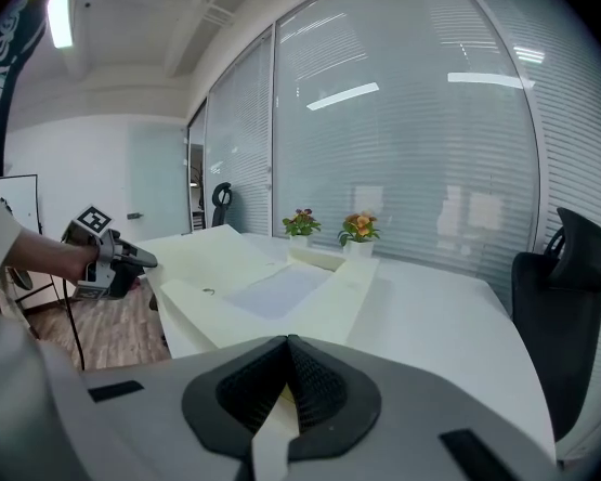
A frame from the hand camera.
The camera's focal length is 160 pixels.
What's the camera depth reading for the spot at pixel 212,265? -> About 36.4cm
From the camera, how far is the spot at pixel 223,161? -> About 121.4cm
How much farther away does the spot at pixel 386,307 sit than the spot at pixel 363,338? -> About 6.6cm
